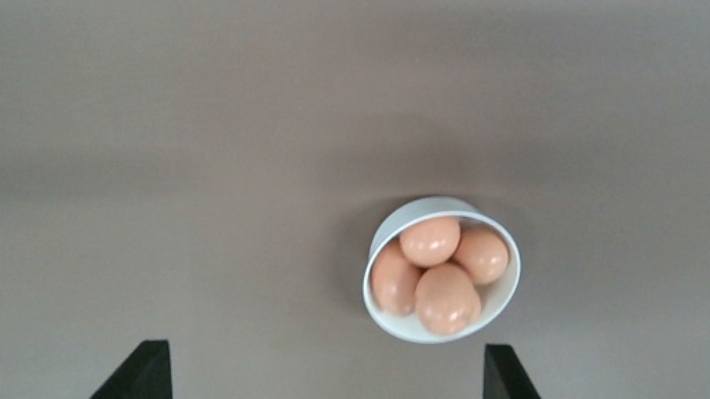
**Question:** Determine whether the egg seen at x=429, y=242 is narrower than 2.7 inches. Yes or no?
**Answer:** yes

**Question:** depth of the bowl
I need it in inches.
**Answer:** 16

